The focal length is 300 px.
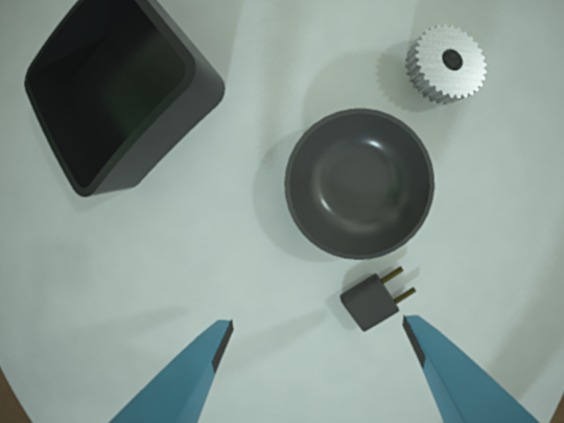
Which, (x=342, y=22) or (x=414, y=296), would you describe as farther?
(x=414, y=296)

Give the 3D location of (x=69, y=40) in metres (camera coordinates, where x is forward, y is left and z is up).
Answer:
(0.160, 0.160, 0.123)

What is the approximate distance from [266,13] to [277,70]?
0.04 metres

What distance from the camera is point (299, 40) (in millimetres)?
176

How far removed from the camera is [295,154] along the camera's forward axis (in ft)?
0.54

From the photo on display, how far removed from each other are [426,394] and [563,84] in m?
0.29

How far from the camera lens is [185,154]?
198 millimetres

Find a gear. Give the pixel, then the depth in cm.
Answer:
(453,57), 15.1 cm

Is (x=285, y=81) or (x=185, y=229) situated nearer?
(x=285, y=81)

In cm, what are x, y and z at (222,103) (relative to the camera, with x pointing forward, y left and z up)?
(18.9, 4.0, 7.1)

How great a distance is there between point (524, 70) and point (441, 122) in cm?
9.0

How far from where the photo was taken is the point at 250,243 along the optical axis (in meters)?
0.20

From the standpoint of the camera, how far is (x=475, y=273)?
186 millimetres

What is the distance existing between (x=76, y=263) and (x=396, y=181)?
27.1 centimetres

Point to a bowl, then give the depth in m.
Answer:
(359, 184), 0.183 m

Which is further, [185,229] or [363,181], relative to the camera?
[185,229]

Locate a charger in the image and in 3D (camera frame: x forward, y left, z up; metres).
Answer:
[373, 300], at (0.185, -0.059, -0.058)

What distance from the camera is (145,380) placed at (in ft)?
0.80

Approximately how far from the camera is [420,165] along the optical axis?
0.529ft

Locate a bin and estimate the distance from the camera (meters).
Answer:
(118, 86), 0.193 meters

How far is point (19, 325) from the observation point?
0.27 meters
